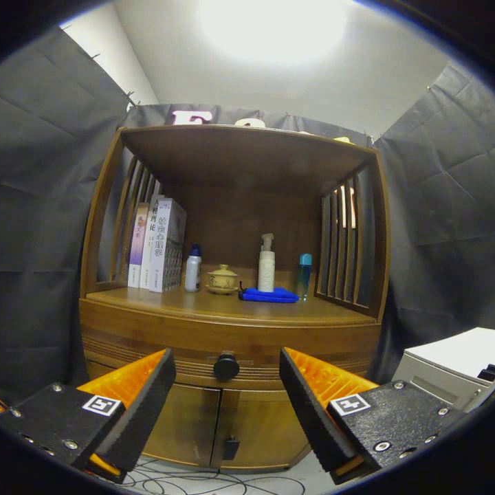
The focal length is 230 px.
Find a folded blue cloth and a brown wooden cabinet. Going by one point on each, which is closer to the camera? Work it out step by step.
Folded blue cloth: pixel (269, 295), depth ≈ 53.7 cm
Brown wooden cabinet: pixel (166, 330), depth ≈ 32.9 cm
Comparison: 32.9 < 53.7
Answer: brown wooden cabinet
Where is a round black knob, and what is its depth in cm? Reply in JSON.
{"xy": [226, 366], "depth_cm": 28.5}
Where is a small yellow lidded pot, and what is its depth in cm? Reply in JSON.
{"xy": [223, 280], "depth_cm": 58.0}
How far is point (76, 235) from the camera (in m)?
0.882
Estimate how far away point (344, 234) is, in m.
0.541
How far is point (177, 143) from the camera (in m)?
0.434
